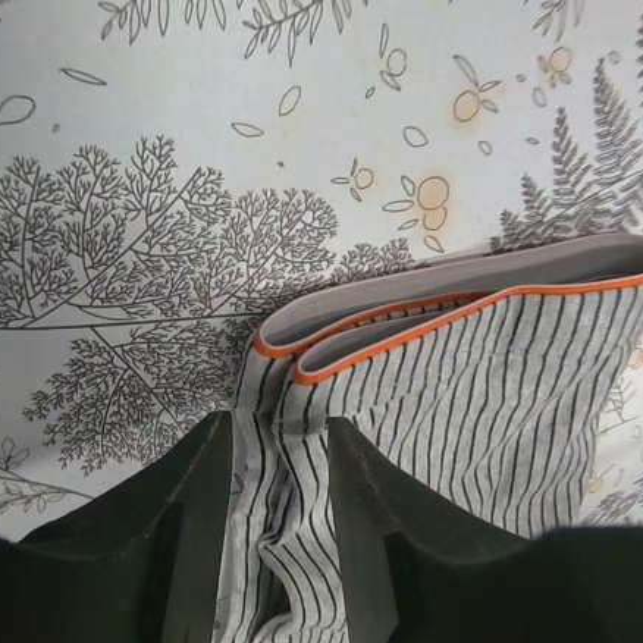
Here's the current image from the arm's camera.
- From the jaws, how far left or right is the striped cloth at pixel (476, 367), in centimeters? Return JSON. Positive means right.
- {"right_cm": 6.4}
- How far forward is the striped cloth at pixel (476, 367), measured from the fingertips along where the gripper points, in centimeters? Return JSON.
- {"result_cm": 3.7}
